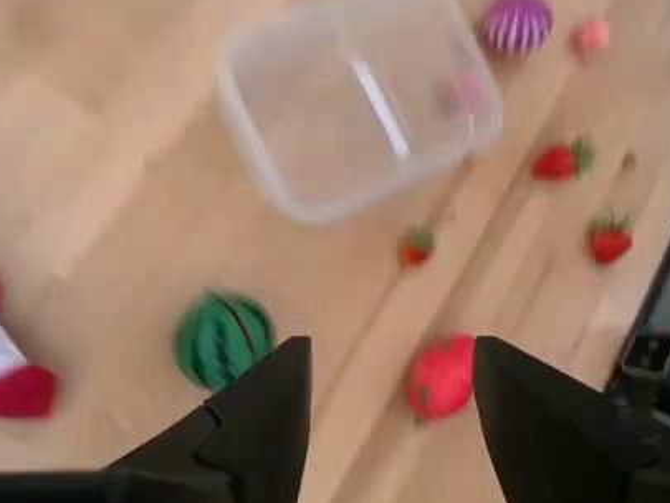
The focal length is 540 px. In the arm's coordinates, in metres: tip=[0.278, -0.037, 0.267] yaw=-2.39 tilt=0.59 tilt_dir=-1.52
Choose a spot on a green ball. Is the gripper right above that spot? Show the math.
Green ball: at (222, 340)
Spot straight below the gripper: (215, 337)
Offset right in the picture ≈ 0.004 m
Offset up in the picture ≈ -0.001 m
Picture right, in the arm's axes = (cos(yaw), sin(yaw)) = (cos(-2.39), sin(-2.39)) = (-0.731, -0.683)
Picture up, in the arm's axes = (-sin(yaw), cos(yaw)) = (0.683, -0.731)
Move = offset right × picture right + offset up × picture up = 0.004 × (-0.731, -0.683) + (-0.001) × (0.683, -0.731) = (-0.004, -0.002) m
New position = tip + move = (0.278, -0.037) + (-0.004, -0.002) = (0.274, -0.039) m
Distance to move = √((-0.004)² + (-0.002)²) = 0.004 m
Lined up (within 0.02 m)? 0.004 < 0.02, so yes
